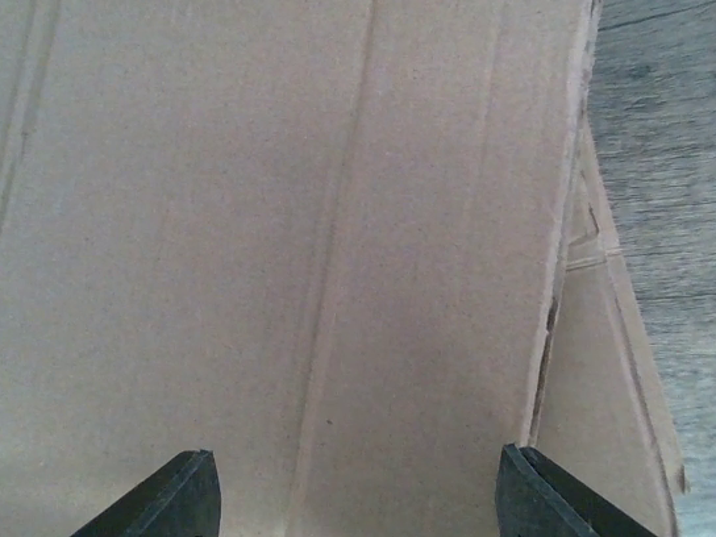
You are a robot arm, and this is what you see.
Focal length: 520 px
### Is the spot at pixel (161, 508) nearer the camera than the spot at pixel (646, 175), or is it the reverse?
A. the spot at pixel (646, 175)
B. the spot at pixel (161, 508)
B

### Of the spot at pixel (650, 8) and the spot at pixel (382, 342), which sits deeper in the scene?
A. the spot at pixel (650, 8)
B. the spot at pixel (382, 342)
A

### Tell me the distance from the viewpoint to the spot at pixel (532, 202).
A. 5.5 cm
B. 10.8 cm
B

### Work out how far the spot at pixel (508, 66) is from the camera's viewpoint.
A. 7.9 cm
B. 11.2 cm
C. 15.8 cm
B

